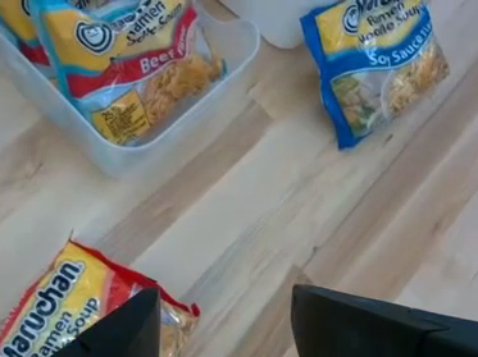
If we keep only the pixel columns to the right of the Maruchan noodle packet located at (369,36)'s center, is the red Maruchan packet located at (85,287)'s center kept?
no
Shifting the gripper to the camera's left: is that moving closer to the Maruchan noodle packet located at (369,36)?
no
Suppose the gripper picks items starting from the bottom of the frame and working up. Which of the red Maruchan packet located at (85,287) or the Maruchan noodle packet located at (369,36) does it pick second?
the Maruchan noodle packet
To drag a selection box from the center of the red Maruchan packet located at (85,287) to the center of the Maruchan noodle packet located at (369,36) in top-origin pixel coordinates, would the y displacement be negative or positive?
negative
